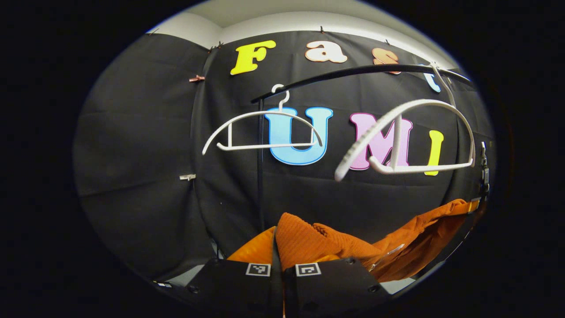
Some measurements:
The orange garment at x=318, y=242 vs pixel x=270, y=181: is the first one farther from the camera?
Nope.
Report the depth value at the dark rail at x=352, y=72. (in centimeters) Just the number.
17.9
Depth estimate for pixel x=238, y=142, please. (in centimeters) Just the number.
75.3
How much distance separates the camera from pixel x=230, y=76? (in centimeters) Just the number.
71.5
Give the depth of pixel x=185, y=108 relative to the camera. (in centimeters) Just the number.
71.6
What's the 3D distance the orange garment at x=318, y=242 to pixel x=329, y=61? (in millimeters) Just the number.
873
